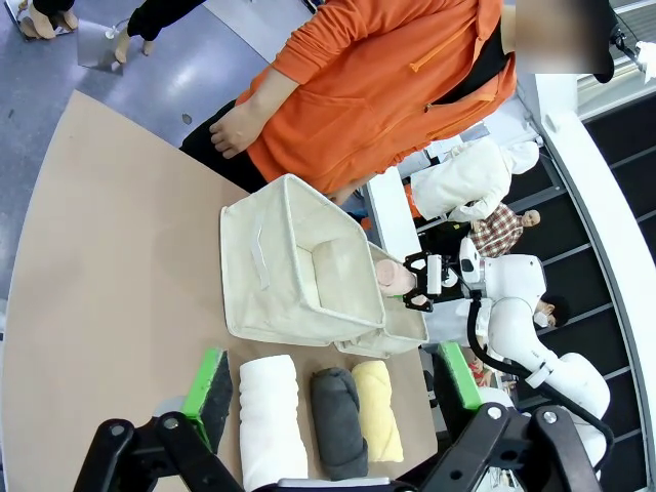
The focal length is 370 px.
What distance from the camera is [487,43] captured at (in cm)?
55.6

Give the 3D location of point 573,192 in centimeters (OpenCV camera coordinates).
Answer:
(274.4, -66.8, 346.5)

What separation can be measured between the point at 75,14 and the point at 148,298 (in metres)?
1.764

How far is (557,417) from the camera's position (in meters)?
0.083

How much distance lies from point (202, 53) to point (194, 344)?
2.279 m

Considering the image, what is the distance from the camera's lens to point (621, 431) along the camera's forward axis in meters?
2.632

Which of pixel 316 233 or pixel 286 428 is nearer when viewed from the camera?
pixel 286 428

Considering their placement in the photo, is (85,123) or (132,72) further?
(132,72)

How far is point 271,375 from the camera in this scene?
472mm

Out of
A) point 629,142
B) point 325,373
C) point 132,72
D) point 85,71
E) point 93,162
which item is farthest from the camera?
point 629,142

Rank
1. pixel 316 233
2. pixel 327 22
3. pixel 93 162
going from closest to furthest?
pixel 93 162
pixel 327 22
pixel 316 233

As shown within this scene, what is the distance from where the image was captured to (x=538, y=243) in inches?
144.91

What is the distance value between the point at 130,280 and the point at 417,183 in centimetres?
187.4

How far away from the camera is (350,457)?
1.765ft

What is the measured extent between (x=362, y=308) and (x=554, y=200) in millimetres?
3933

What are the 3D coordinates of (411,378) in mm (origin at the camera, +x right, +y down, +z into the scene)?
(260, 390, 1080)

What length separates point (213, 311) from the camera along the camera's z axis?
0.505m

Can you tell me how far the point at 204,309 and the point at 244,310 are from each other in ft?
0.189

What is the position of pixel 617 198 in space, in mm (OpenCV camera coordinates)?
(3118, -578, 3085)

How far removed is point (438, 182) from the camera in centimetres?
197.8

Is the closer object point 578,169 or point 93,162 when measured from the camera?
point 93,162

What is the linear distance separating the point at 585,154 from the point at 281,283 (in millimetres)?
4304

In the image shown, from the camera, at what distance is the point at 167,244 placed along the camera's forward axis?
472 millimetres
